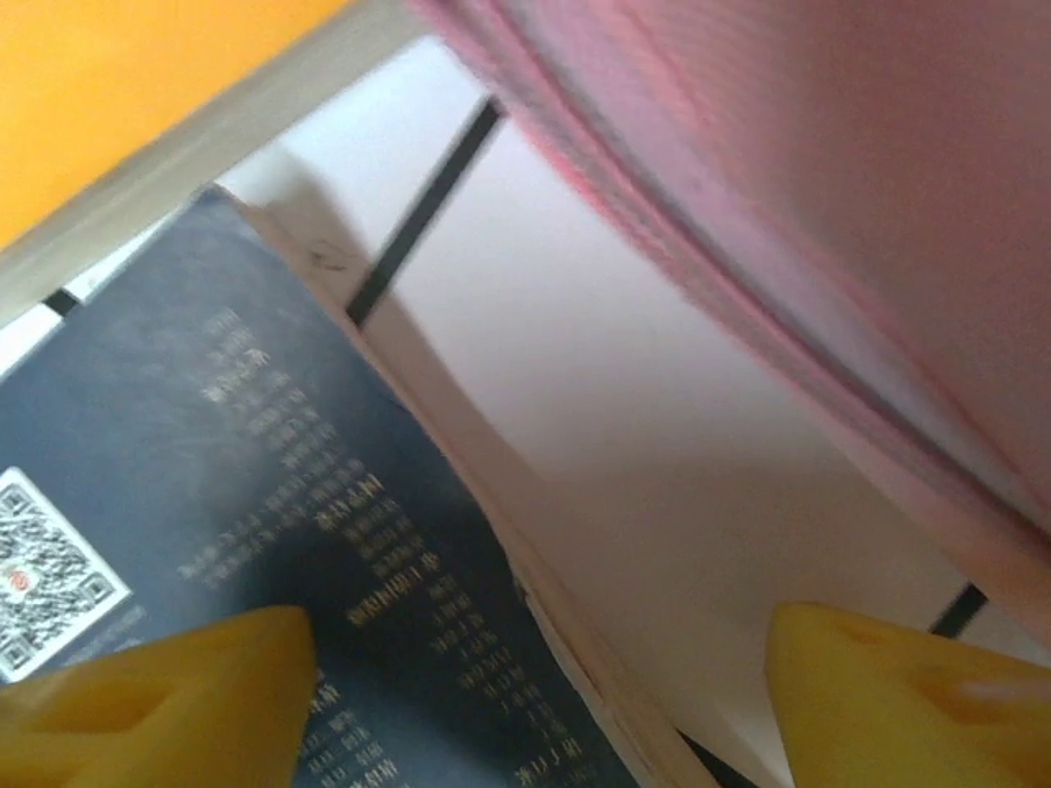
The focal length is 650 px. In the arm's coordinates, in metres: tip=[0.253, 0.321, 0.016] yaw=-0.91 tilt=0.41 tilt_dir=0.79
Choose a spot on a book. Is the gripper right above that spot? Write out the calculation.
Book: pixel (214, 460)
Spot straight below the gripper: (540, 633)
Gap right in the image ≈ -0.048 m
Gap up in the image ≈ 0.026 m
Image right, in the arm's axes = (cos(yaw), sin(yaw)) = (cos(-0.91), sin(-0.91)) = (0.614, -0.790)
Image up, in the arm's axes = (-sin(yaw), cos(yaw)) = (0.790, 0.614)
Move = gap right * image right + gap up * image up = -0.048 * (0.614, -0.790) + 0.026 * (0.790, 0.614) = (-0.009, 0.054) m
Target = tip + move = (0.253, 0.321) + (-0.009, 0.054) = (0.244, 0.375) m
Length of the move = sqrt((-0.009)^2 + 0.054^2) = 0.055 m
Lined up (within 0.02 m)? 0.055 >= 0.02, so no
